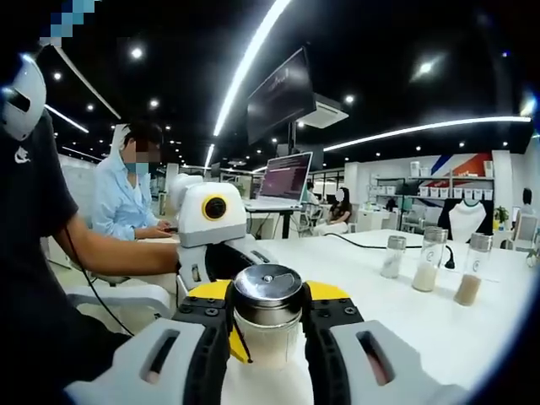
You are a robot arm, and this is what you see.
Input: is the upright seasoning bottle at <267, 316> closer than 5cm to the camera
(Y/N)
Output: N
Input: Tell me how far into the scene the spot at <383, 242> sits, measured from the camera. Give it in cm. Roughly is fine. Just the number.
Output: 63
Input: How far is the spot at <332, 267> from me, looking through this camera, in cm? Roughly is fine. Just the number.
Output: 38
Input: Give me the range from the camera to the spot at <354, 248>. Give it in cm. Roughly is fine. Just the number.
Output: 55
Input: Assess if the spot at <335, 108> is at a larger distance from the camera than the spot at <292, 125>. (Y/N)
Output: Y
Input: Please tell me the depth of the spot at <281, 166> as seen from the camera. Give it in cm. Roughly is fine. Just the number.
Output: 90
